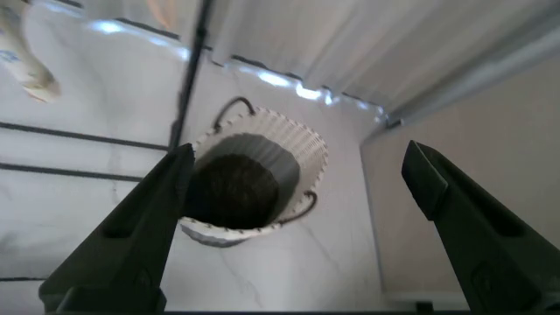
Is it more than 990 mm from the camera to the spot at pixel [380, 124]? Yep
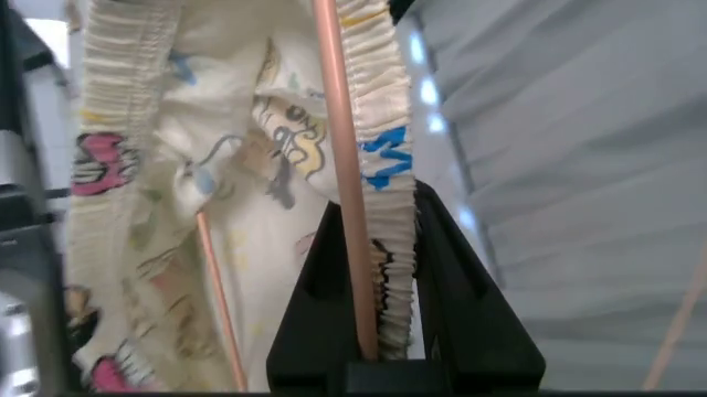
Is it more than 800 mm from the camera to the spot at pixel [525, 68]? Yep
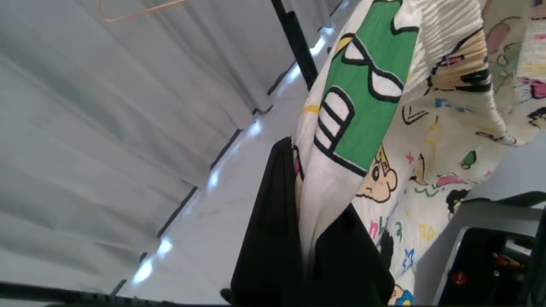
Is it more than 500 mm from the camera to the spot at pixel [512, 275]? Yep
